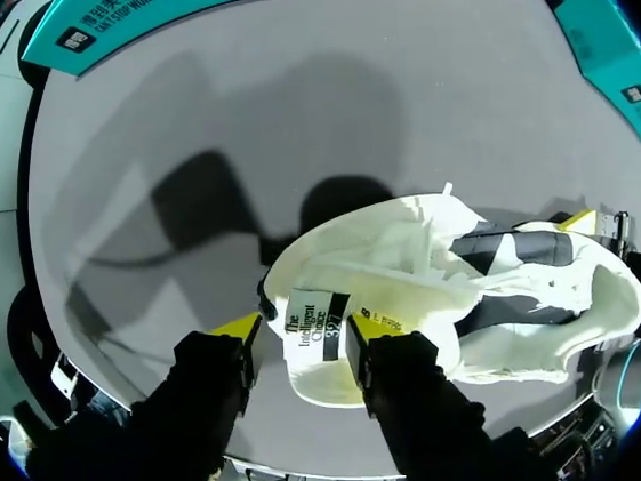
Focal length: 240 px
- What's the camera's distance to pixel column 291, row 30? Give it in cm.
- 14.6 centimeters
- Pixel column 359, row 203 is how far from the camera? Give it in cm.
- 16.8 centimeters
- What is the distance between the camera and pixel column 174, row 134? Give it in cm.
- 17.1 centimeters
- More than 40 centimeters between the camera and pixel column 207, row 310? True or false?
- false
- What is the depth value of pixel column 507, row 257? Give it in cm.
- 15.3 centimeters
